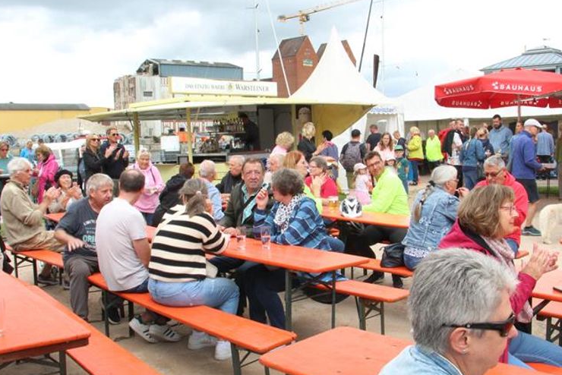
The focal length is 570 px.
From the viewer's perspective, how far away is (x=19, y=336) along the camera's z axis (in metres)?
2.63

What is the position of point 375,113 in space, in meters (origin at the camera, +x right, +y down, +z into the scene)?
(3.18, -2.48, 19.01)

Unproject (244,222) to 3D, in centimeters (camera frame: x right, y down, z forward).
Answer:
(-34, 33, 547)

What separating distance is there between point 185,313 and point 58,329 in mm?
1237

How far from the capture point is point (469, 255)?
148 cm

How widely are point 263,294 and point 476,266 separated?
122 inches

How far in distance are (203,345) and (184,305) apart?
538mm

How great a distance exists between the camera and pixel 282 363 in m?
2.36

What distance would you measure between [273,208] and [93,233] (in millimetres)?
1625

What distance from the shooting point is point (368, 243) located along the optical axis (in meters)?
6.11

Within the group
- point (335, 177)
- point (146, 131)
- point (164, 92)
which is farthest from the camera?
point (164, 92)

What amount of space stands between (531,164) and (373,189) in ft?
10.8

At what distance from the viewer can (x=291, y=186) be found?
4.56 metres

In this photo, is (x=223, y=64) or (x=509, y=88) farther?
(x=223, y=64)

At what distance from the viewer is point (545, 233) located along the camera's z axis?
7.68 m

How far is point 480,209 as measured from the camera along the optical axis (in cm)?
270

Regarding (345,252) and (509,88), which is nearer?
(345,252)

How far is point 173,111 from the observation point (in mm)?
12871

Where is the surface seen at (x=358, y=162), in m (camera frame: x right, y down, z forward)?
(1.74, -0.57, 12.77)

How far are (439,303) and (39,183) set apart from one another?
29.6 feet

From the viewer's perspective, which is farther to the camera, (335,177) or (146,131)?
(146,131)

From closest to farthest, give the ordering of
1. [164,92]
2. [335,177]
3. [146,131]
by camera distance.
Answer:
[335,177], [146,131], [164,92]

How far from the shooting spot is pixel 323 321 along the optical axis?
4.96 metres
